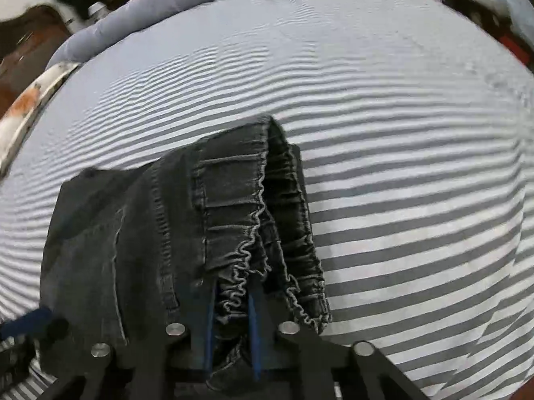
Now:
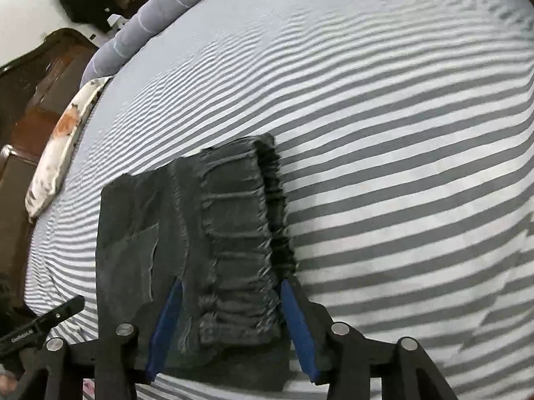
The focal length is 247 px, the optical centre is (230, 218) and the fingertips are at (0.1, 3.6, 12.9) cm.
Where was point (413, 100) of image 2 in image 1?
[423, 145]
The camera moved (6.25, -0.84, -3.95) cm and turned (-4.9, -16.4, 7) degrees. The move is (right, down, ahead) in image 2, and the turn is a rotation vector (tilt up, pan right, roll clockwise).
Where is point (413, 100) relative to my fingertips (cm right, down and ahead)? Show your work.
Match in image 1: (423, 145)
Lens distortion: too large to triangulate
Estimated depth ≈ 15.1 cm
Right of the camera ≈ 15.7 cm
Down from the camera ≈ -10.2 cm
From the fingertips = (right, down, depth) - fingertips = (15.7, -10.2, 15.1) - (0.1, 3.6, 12.9) = (15.6, -13.8, 2.2) cm
Is that point where the fingertips would close? no
